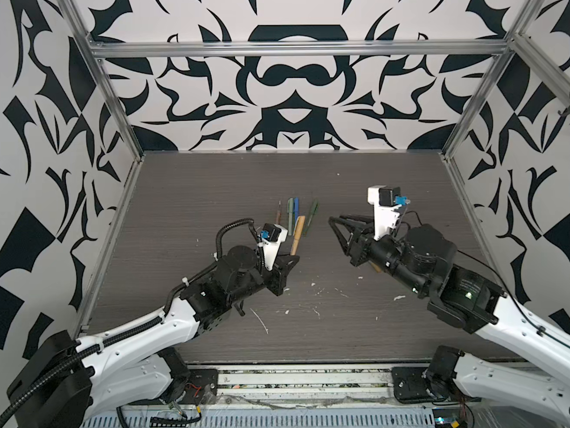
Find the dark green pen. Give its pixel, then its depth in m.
(313, 211), 1.065 m
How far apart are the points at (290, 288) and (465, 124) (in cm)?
85.5
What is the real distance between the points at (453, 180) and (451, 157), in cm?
13.4
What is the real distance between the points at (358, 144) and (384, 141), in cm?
9.9
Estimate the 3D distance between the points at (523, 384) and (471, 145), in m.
0.823
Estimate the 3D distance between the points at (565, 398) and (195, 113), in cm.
114.3
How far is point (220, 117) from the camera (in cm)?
116.1
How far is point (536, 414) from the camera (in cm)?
53.1
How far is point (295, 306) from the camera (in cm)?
87.2
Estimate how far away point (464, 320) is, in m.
0.475
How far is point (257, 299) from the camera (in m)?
0.887
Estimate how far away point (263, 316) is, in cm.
85.8
